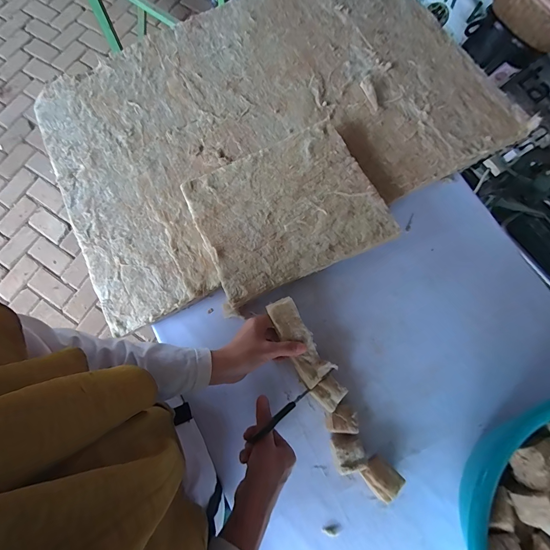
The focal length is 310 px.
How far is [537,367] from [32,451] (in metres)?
0.630

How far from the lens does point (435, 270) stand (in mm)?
544

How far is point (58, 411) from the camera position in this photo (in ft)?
0.660

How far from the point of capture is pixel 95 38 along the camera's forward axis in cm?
165.9

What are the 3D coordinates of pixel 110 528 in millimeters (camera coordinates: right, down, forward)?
(-106, 161, 189)

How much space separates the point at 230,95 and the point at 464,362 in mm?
609

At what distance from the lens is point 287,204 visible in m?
0.498

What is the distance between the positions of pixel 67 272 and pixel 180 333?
1041 millimetres

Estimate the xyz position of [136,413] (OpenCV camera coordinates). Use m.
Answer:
(-0.129, 0.127, 0.275)

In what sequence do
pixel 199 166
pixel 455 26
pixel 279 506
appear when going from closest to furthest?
1. pixel 279 506
2. pixel 199 166
3. pixel 455 26

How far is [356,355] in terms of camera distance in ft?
1.662

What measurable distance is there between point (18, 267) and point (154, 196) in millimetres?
1125

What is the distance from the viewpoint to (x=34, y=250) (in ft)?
4.057

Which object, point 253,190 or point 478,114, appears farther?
point 478,114

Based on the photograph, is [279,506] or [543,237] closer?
[279,506]

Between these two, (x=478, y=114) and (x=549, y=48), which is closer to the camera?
(x=478, y=114)

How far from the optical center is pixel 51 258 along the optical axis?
123.9 cm

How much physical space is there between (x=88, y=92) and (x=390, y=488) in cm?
83.5

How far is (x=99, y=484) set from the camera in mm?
196

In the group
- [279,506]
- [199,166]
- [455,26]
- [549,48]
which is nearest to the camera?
[279,506]

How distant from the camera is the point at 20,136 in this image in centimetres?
134.9

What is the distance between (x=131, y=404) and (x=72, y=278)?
4.034 ft

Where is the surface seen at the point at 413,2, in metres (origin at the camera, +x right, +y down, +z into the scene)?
(0.281, -0.565, 0.662)
